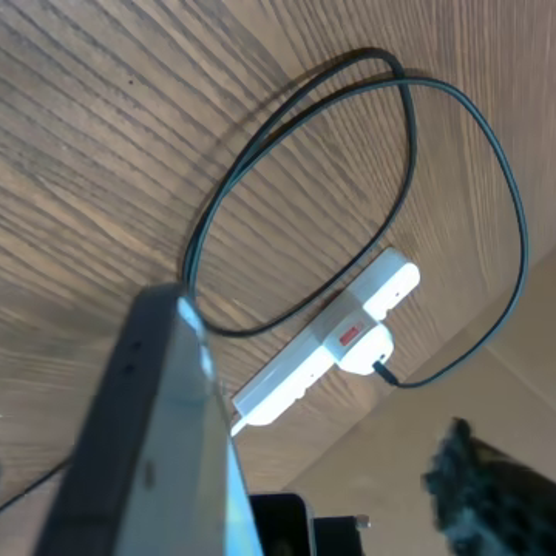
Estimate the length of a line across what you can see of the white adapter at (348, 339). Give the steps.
True size ≈ 20.6 cm
Edge pixels: (261, 425), (418, 272)
Size in pixels = √((418 − 261)² + (425 − 272)²) = 219 px
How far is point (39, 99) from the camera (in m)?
0.192
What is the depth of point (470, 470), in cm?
8.6
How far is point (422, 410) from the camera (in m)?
0.756
